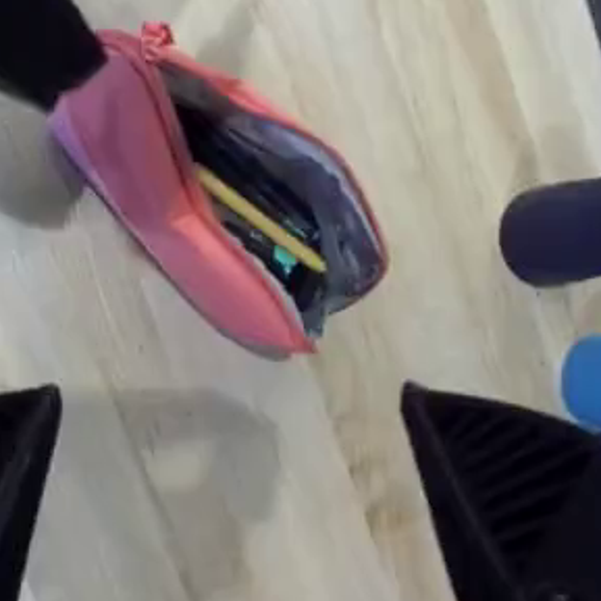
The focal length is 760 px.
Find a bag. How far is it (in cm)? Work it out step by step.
Location: (233, 194)
Opposite edges: (147, 249), (281, 115)
Size in the image = sqrt((281 - 147)**2 + (249 - 115)**2) = 190 px
Physical size ~ 11.4 cm
Distance = focal length * physical size / size in the image = 760 * 11.4 / 190 = 45.6 cm
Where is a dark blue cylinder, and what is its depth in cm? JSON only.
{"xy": [593, 227], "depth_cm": 48.9}
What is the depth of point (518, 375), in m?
0.573
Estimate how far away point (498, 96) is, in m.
0.568
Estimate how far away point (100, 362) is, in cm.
49.2
